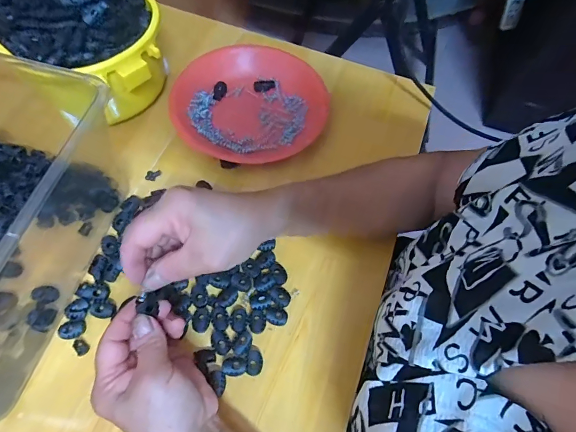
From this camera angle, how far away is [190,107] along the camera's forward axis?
1.561 feet

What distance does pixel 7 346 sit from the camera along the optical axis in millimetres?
340

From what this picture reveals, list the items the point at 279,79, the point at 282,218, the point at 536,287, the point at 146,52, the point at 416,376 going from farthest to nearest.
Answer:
the point at 279,79 > the point at 146,52 > the point at 282,218 > the point at 416,376 > the point at 536,287

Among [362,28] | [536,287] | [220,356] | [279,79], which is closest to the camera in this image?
[536,287]

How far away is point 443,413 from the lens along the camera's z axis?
21.9cm

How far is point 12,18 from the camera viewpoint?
1.263 feet

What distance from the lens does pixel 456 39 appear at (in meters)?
1.382

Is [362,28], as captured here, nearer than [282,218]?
No

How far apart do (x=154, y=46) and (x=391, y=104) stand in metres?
0.323

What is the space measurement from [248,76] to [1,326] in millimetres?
399

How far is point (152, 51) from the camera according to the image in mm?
407

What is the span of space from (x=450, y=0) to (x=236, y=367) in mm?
1579

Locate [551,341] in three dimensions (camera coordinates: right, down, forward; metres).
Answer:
(0.126, 0.060, 0.178)

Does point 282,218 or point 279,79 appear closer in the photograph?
point 282,218

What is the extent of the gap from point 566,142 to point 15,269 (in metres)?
0.485

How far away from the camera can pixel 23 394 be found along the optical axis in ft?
1.078

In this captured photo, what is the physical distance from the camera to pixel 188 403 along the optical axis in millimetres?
268

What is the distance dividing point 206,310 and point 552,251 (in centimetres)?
29.0

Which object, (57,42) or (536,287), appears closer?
(536,287)

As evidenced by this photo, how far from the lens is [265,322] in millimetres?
368

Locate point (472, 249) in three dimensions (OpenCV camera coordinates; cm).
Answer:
(12.6, 2.3, 25.3)

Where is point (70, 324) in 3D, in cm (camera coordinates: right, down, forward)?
(-20.6, 10.2, 35.3)

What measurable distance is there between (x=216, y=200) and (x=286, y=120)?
0.247 metres
